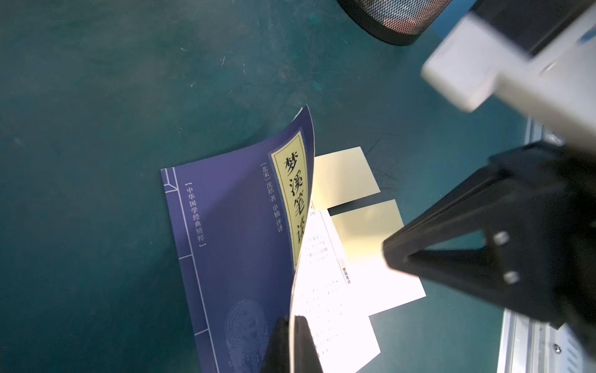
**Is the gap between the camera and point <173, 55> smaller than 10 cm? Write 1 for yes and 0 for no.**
0

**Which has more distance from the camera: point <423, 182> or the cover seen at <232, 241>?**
point <423, 182>

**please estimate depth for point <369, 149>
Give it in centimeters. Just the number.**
23.8

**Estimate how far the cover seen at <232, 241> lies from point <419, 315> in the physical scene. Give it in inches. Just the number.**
7.3

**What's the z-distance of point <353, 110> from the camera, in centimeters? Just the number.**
24.8

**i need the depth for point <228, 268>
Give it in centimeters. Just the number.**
15.5

